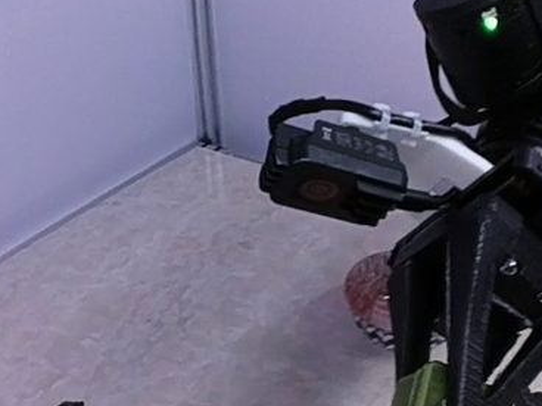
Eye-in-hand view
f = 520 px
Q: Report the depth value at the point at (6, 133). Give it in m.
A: 0.594
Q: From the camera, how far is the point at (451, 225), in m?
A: 0.194
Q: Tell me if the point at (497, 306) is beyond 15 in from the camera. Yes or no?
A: No.
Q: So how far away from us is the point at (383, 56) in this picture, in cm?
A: 68.1
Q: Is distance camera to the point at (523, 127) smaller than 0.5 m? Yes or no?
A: Yes.
